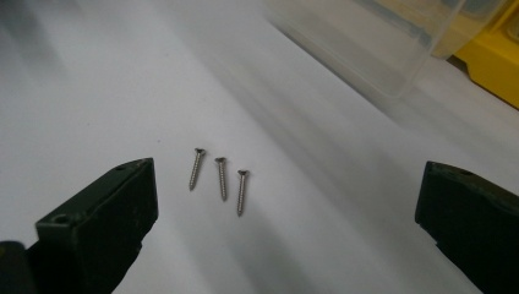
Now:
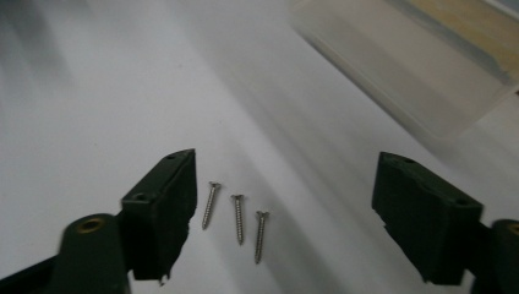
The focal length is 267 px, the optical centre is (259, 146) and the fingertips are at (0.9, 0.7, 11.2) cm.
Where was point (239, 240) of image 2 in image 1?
[223, 197]
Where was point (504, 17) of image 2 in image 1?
out of view
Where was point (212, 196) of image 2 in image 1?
[198, 161]
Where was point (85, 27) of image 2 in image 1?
[76, 24]
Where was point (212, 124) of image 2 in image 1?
[196, 102]
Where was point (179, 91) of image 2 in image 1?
[165, 76]
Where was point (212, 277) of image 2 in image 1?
[199, 230]
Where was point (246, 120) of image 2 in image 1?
[227, 97]
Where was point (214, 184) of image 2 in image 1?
[200, 150]
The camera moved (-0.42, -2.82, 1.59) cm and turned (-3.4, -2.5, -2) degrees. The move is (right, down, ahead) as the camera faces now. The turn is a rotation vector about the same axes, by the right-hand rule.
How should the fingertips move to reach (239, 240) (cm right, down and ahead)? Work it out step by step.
In image 1: (223, 197)
Lens distortion: small
Corrected for the turn = (223, 197) rotated by (3.4, 2.5, 2) degrees = (234, 179)
Parallax in y = 179 - 240 = -61 px
Pixels from centre = 179 - 146 = 33 px
Depth = (focal length × move down - pixels from centre × move ahead) / parallax = (267 × (-2.82) - 33 × 1.59) / (-61) = (-752.94 - 52.47) / (-61) = -805.41 / (-61) = 13.2 cm
Right of the camera = (x - centre x) × depth / focal length = (239 - 259) × 13.2 / 267 = -1.0 cm
Down from the camera = (y - centre y) × depth / focal length = (240 - 146) × 13.2 / 267 = 4.6 cm
From the fingertips = (right, down, depth) - fingertips = (-1.0, 4.6, 13.2) - (0.9, 0.7, 11.2) = (-1.9, 3.9, 2.0) cm
If I closed now, would that point be between the fingertips? no
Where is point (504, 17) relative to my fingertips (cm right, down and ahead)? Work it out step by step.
In image 1: out of view, so can't triangulate
Depth by eye ≈ 14.8 cm
Right of the camera = (x - centre x) × depth / focal length = (504 - 259) × 14.8 / 267 = 13.6 cm
Down from the camera = (y - centre y) × depth / focal length = (17 - 146) × 14.8 / 267 = -7.2 cm
From the fingertips = (right, down, depth) - fingertips = (13.6, -7.2, 14.8) - (0.9, 0.7, 11.2) = (12.7, -7.9, 3.6) cm
If I closed now, would that point be between the fingertips? no
